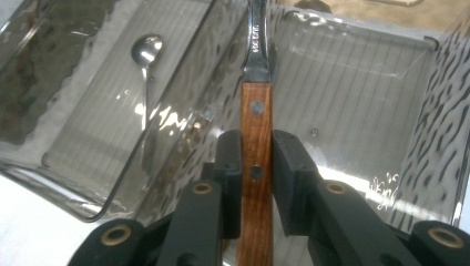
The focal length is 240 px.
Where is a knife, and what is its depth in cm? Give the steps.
Location: (255, 241)
Edges: (242, 133), (272, 133)
Size in the image = 272 - 242 = 30 px
Actual size ≈ 1.0 cm
Distance = focal length × actual size / size in the image = 240 × 1.0 / 30 = 8.0 cm
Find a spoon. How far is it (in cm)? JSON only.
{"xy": [147, 47], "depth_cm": 27.8}
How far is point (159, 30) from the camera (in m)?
0.289
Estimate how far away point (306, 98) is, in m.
0.230
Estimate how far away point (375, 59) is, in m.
0.232
